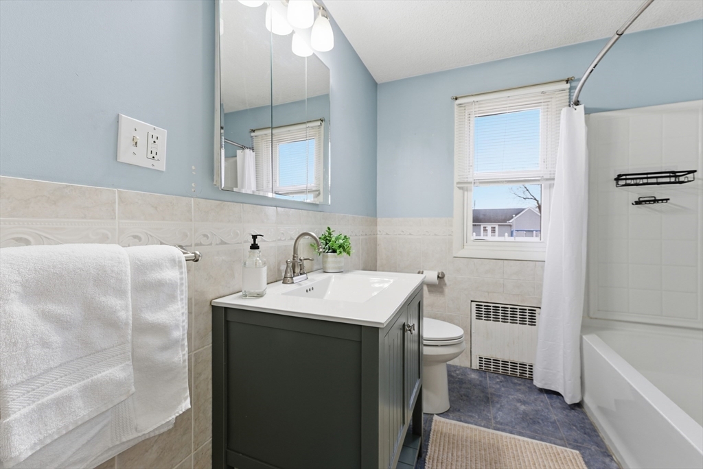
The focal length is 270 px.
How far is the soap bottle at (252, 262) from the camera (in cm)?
97.4
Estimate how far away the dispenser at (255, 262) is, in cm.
97.4
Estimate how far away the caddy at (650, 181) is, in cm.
171.2
